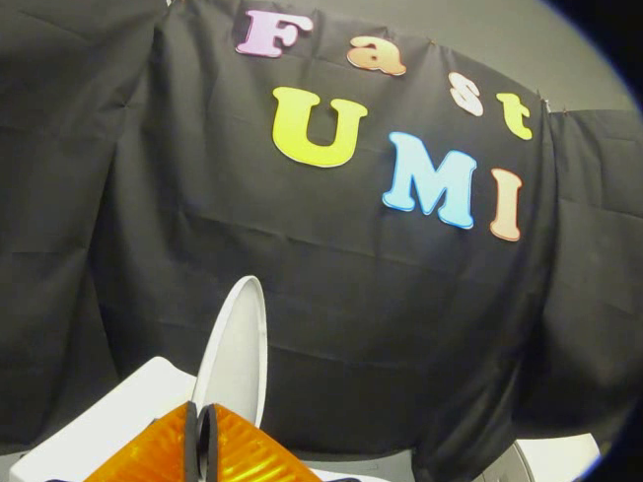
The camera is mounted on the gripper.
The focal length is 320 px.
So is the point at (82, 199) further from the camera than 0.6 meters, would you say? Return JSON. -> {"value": true}
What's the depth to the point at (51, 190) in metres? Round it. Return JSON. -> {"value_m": 0.62}
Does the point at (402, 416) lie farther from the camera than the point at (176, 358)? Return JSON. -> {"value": true}
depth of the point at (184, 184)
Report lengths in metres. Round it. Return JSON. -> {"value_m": 0.95}
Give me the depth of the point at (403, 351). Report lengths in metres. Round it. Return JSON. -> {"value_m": 1.08}
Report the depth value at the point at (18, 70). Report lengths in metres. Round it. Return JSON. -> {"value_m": 0.41}
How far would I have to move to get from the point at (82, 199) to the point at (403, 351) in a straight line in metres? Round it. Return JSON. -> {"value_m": 1.21}
